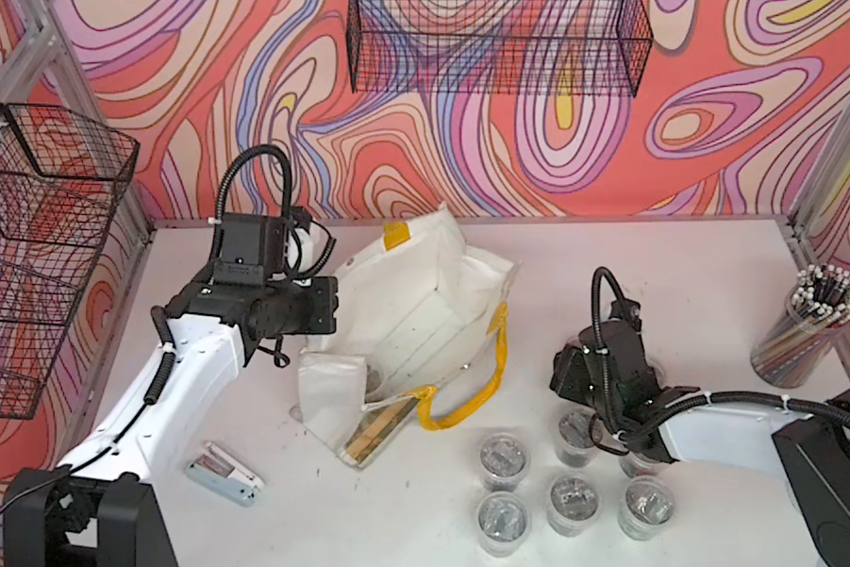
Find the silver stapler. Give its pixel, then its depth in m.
(219, 473), 0.905 m
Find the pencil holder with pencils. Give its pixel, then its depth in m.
(794, 346), 0.953 m
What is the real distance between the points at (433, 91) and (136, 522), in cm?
80.5
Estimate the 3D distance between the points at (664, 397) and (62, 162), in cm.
87.5
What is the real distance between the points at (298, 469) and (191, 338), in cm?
41.2
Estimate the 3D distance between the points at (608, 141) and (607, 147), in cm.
1.1
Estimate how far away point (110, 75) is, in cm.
102.3
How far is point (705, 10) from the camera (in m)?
0.977
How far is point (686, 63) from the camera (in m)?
1.036
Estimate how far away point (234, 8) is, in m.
0.963
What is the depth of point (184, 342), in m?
0.568
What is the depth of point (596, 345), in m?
0.753
